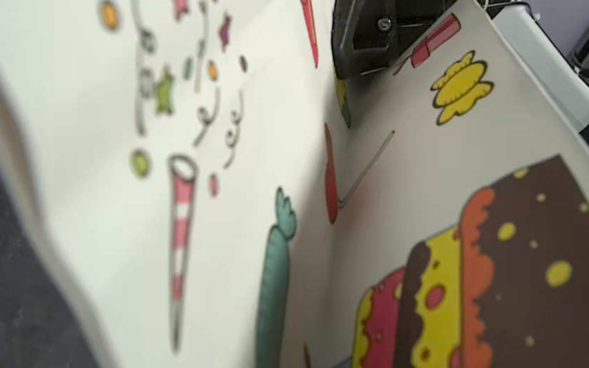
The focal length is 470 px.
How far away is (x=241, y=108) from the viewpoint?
0.271ft

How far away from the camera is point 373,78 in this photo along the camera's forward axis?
21.8cm

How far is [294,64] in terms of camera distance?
0.118 metres

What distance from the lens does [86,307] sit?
0.051 m

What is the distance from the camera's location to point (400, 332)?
9.2 cm

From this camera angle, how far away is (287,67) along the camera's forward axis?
0.368 feet

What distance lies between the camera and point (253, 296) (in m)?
0.084

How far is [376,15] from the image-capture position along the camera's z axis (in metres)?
0.215
